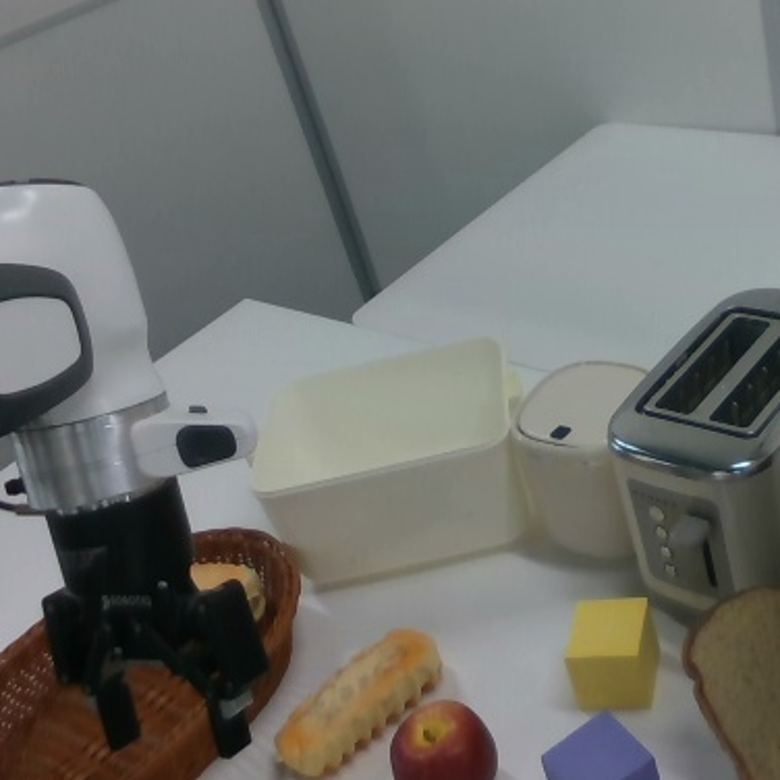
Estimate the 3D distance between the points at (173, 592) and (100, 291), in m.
0.177
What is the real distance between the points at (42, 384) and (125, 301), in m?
0.085
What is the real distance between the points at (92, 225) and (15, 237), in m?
0.046
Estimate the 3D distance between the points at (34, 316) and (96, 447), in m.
0.092
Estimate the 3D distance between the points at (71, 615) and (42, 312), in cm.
23.1
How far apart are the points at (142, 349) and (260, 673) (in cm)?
19.9
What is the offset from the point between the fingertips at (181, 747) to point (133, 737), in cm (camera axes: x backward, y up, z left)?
-2.4, -0.1, 3.7
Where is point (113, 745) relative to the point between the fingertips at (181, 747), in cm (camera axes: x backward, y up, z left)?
-1.2, -0.2, 4.6
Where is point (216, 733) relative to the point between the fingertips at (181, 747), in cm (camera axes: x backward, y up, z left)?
3.5, 1.9, -3.1
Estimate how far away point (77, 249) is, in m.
0.683
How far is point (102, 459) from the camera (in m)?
0.694
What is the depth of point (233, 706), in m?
0.733
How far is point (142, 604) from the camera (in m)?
0.735
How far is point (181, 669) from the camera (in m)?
0.725
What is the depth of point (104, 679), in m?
0.771
